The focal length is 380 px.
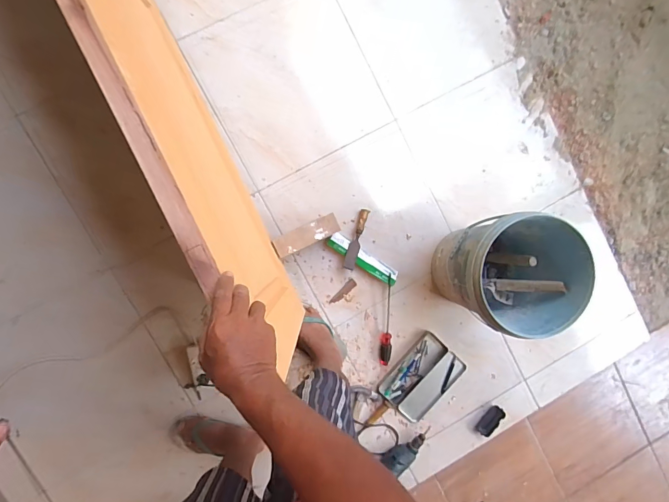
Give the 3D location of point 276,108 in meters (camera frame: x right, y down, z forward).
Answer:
(-0.185, -0.452, 1.233)

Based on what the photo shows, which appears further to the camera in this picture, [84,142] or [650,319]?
[650,319]

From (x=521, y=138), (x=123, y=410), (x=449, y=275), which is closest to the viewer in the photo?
(x=449, y=275)

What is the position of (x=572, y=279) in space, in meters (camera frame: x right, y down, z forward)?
(0.619, 0.075, 0.988)

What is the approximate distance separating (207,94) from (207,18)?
22.3 cm

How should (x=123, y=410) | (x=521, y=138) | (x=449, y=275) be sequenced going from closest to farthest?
1. (x=449, y=275)
2. (x=123, y=410)
3. (x=521, y=138)

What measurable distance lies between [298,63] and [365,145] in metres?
0.333

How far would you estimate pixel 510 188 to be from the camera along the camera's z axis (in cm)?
132.3

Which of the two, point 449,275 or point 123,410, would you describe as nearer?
point 449,275

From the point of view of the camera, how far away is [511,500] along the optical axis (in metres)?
1.389

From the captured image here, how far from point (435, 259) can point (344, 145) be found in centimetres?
47.4

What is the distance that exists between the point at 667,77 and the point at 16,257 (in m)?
2.279

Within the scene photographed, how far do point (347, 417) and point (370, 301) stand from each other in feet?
1.571

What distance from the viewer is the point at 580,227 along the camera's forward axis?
4.453ft

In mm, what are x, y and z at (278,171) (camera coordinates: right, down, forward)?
(-178, -253, 1226)

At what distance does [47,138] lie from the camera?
111.7cm

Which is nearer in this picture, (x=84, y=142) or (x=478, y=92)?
(x=84, y=142)

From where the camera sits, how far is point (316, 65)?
1.240 metres

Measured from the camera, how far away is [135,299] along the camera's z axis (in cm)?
115.3

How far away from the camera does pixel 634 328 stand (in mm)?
1412

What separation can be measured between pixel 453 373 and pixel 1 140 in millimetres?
1536

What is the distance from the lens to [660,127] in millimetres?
1400

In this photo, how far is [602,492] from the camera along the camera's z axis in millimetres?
1458
